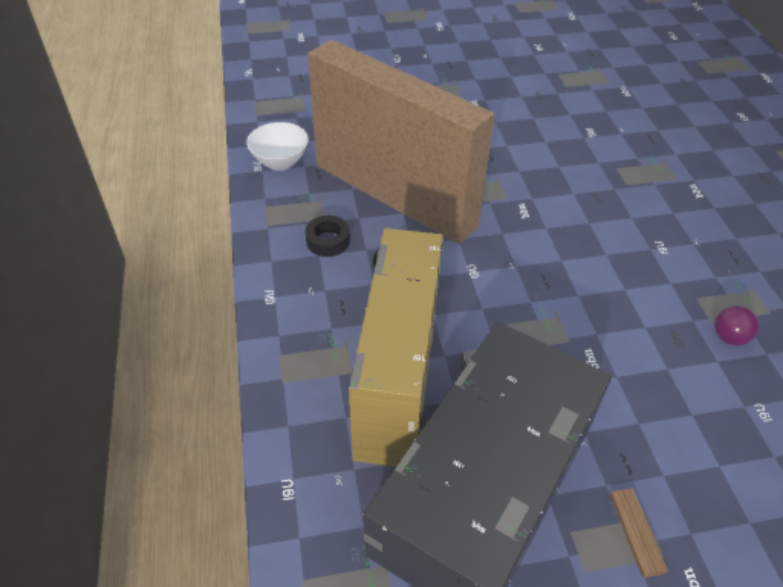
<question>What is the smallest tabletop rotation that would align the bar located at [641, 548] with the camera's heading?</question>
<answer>11°</answer>
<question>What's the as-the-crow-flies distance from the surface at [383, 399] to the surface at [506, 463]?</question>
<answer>0.113 m</answer>
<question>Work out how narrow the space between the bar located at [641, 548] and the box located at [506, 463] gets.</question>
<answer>0.042 m</answer>
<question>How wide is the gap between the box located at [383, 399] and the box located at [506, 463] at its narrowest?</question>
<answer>0.006 m</answer>
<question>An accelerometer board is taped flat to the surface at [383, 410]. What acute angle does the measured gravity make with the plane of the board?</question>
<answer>0°</answer>
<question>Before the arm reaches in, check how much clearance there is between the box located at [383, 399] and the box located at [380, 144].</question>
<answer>0.115 m</answer>
